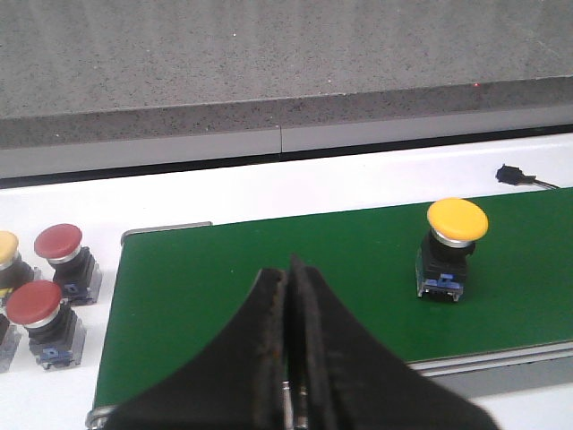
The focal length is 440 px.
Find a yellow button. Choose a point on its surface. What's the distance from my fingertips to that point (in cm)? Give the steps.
Where the fingertips would meet: pixel (285, 322), depth ≈ 11.6 cm
Yellow button: pixel (458, 219), depth ≈ 31.3 cm
Ahead = object depth - fingertip depth = 31.3 - 11.6 = 19.7 cm
Right of the fingertips ≈ 12.2 cm
Down from the fingertips ≈ -1.7 cm
Straight-line distance = √(ahead² + right² + down²) = √(19.7² + 12.2² + (-1.7)²) = 23.2 cm
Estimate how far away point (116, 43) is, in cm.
61.7
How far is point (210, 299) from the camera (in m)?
0.340
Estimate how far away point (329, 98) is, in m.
0.517
